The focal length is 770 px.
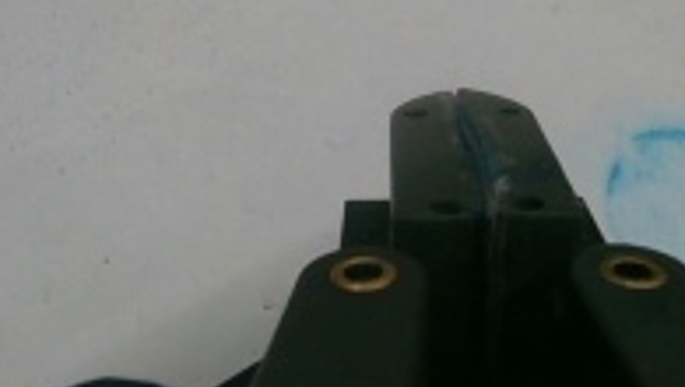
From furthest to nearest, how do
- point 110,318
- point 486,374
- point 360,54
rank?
point 360,54 → point 110,318 → point 486,374

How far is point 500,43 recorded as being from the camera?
0.190 m

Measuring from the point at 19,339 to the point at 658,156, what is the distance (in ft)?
0.452

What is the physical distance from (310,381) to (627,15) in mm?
171

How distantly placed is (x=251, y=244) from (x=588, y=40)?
10.5 centimetres

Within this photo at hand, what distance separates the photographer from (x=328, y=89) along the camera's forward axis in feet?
0.576

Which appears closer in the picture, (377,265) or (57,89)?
(377,265)

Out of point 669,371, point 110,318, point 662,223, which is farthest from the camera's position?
point 662,223

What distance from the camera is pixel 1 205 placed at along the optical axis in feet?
0.492

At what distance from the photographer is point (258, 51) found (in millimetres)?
181

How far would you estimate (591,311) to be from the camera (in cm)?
7.1

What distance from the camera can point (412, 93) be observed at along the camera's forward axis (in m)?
0.177

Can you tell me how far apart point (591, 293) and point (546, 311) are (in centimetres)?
1.1

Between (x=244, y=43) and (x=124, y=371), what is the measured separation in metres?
0.083

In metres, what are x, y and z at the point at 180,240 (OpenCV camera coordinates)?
(-0.030, 0.009, 0.149)

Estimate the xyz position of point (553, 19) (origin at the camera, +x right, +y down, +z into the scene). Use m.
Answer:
(0.056, -0.046, 0.197)

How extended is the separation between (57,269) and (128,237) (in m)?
0.013

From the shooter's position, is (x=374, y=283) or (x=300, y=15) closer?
(x=374, y=283)

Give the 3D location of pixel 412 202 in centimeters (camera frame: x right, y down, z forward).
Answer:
(0.8, 0.1, 8.7)

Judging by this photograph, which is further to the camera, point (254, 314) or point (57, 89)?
point (57, 89)

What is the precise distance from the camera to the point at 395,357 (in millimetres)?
66

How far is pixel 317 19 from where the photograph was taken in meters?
0.189

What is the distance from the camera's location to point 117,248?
5.78 inches
